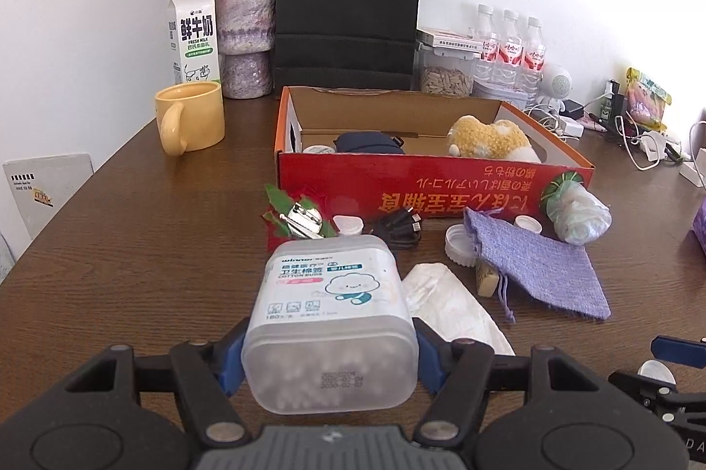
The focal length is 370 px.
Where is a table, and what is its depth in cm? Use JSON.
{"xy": [116, 252], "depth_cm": 28.6}
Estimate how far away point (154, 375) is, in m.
0.088
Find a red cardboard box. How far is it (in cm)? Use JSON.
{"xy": [433, 197], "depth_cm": 31.4}
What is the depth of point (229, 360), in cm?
10.5
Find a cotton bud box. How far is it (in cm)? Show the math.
Position in the image: (330, 325)
Endpoints: (247, 331), (411, 319)
Apparent size = √((411 - 247)² + (331 - 319)²) = 164 px
Physical size ≈ 5.4 cm
Depth = focal length · physical size / apparent size = 370 · 5.4 / 164 = 12.2 cm
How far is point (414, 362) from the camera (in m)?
0.113
